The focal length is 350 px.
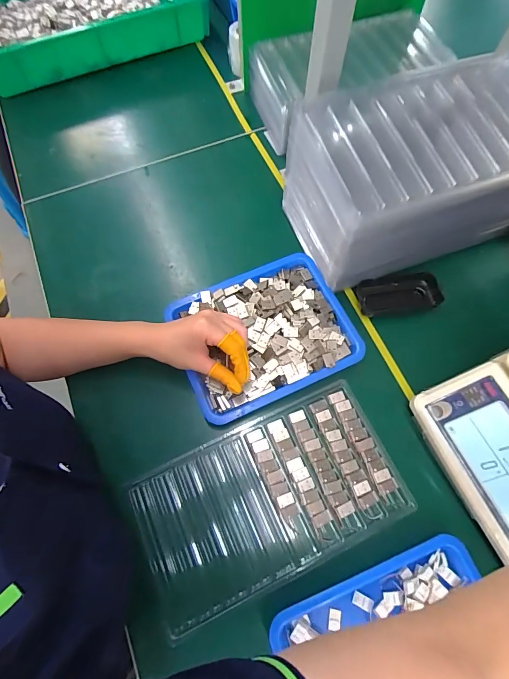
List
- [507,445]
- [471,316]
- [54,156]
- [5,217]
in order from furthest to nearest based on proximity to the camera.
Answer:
[5,217]
[54,156]
[471,316]
[507,445]

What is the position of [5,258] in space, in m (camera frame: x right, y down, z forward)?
(-1.046, -0.339, 1.465)

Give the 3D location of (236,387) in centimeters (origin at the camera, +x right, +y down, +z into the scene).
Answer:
(-2.0, 5.3, 38.7)

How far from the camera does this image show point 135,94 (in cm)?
68.7

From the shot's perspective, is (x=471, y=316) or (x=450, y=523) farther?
(x=471, y=316)

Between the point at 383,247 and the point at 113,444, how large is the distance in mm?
405

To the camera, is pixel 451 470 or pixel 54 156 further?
pixel 54 156

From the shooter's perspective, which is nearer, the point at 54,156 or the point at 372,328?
the point at 372,328

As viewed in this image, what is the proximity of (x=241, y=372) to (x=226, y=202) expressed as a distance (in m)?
0.356

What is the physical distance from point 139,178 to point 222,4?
0.467 m

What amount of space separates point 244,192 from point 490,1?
3.176 ft

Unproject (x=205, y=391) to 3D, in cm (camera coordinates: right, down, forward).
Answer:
(-6.0, 6.4, 42.9)

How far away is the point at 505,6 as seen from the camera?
3.062ft

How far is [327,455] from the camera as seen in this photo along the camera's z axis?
0.410m

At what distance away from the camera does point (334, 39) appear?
398 mm

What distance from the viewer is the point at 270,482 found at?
1.305ft

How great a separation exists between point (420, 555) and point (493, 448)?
0.135 m

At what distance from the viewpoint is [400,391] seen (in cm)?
44.2

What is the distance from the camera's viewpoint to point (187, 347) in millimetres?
383

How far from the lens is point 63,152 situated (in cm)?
61.3

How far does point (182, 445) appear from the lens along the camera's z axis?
427mm

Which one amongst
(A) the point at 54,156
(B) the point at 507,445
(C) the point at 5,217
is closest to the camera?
(B) the point at 507,445

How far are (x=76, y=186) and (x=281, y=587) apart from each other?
2.112 ft
